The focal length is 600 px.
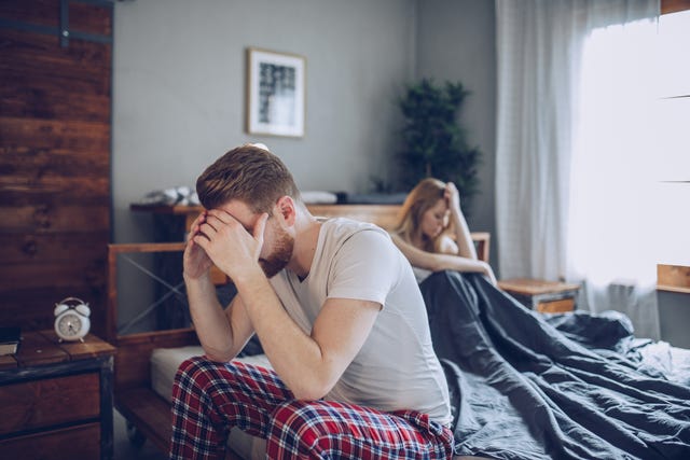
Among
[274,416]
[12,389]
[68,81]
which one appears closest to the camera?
[274,416]

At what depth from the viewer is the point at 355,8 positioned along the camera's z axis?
13.9 ft

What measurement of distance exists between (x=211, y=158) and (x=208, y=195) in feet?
7.59

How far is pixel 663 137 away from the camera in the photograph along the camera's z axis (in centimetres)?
320

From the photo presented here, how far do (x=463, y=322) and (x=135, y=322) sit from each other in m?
1.90

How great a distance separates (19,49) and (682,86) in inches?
130

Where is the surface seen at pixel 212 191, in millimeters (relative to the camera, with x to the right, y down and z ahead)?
(-291, -86, 1317)

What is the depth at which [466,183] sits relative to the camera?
4055 millimetres

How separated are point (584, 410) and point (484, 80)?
297 centimetres

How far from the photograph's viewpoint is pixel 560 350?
7.07ft

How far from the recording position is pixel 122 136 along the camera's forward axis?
322 cm

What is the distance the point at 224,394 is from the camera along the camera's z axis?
4.46 ft

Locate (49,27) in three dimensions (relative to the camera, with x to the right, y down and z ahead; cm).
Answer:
(-143, -98, 288)

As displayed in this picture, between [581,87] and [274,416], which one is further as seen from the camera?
[581,87]

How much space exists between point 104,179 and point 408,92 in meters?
2.16

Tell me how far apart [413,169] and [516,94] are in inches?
34.9

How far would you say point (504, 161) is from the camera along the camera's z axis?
154 inches

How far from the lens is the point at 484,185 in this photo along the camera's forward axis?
13.7 ft

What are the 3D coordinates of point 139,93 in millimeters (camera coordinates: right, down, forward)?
(-1127, -752, 3277)

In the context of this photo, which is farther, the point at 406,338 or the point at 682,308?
the point at 682,308

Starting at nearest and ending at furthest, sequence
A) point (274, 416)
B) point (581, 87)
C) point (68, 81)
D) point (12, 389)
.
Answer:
point (274, 416), point (12, 389), point (68, 81), point (581, 87)

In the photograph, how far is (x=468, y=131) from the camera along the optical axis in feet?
14.0

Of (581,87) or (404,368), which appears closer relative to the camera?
(404,368)
